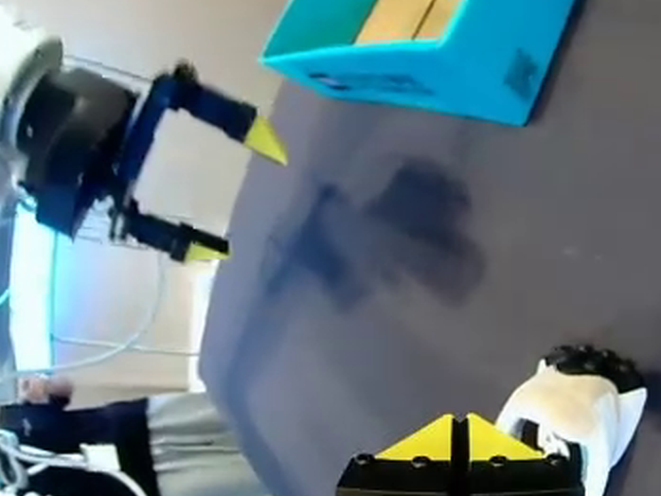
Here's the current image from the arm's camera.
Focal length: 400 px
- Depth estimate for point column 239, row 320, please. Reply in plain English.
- The distance between the lens and point column 239, row 320 is 742 mm.
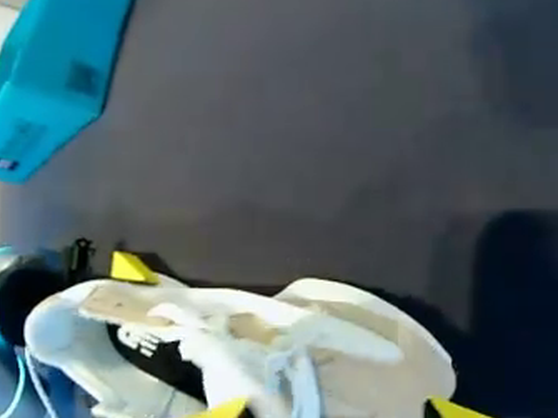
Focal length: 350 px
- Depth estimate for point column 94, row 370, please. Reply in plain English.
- The distance between the lens and point column 94, row 370 is 224 mm.
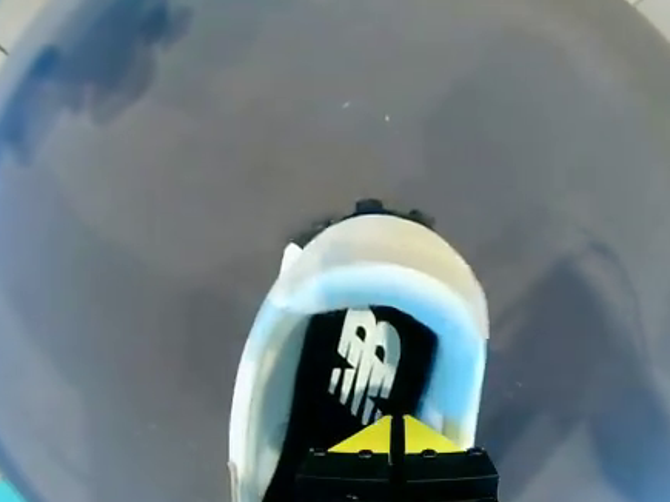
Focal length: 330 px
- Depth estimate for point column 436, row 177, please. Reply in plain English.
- The distance between the lens and point column 436, row 177 is 185 mm.
